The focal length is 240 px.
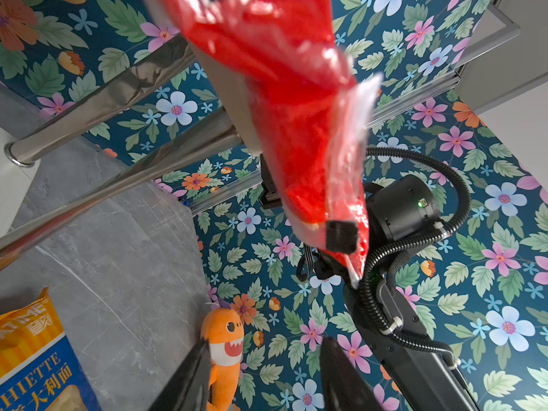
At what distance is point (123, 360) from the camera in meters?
0.377

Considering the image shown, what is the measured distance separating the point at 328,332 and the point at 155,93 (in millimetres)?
691

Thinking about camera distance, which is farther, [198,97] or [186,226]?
[186,226]

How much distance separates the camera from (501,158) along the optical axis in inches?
27.11

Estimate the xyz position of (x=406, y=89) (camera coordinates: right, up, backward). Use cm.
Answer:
(40.3, 33.1, -76.8)

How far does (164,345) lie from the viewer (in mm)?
471

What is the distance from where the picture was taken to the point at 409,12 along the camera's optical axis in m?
0.546

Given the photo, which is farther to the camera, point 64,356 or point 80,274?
point 80,274

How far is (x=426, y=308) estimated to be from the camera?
24.57 inches

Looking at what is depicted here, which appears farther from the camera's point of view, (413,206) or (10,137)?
(10,137)

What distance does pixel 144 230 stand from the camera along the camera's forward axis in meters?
0.555

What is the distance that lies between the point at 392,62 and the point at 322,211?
2.374ft

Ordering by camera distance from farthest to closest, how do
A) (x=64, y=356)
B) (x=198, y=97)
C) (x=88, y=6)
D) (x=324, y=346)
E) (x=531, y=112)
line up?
(x=531, y=112)
(x=198, y=97)
(x=88, y=6)
(x=64, y=356)
(x=324, y=346)

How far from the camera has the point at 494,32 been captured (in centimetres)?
83.4

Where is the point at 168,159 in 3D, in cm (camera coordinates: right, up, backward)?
(-6.7, 2.7, -15.3)

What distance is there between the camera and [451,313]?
60.8 centimetres

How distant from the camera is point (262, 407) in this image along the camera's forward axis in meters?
0.647

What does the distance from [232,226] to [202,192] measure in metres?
0.152

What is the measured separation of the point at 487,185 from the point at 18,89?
105.2 centimetres

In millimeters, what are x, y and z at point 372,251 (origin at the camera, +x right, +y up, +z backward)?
(101, -45, -253)

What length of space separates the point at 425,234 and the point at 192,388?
25.1 cm

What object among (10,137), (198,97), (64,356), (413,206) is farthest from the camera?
(198,97)

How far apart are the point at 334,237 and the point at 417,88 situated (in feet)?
2.887
